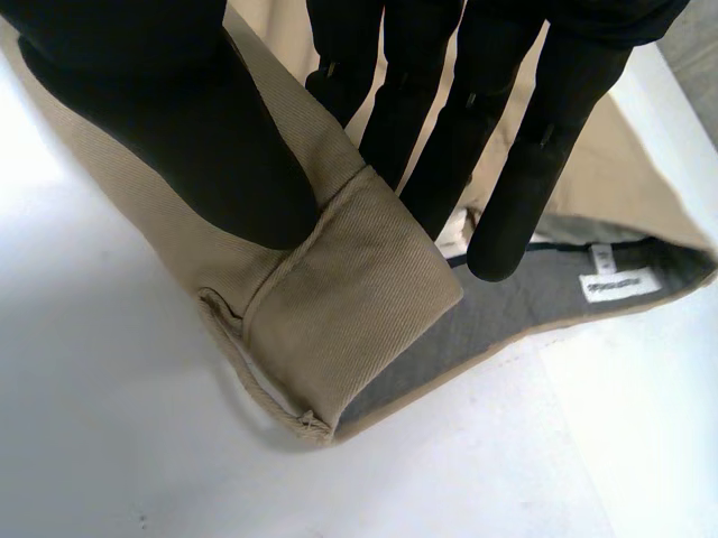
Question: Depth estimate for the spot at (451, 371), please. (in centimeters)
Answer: Depth: 18.7 cm.

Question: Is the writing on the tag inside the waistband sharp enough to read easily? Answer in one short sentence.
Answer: No, the writing is too blurry to read easily.

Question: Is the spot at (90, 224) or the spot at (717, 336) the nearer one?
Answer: The spot at (90, 224).

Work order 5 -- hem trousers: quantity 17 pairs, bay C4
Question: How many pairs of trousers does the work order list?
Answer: 17 pairs

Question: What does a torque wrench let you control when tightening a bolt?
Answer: The tightening torque

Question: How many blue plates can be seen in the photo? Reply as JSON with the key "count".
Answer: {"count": 0}

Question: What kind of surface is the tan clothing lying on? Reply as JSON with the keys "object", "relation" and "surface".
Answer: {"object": "tan clothing", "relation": "on", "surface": "white surface"}

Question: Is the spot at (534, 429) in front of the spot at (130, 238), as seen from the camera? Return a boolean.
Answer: false

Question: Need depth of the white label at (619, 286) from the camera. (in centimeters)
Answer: Close to 27.5 cm.

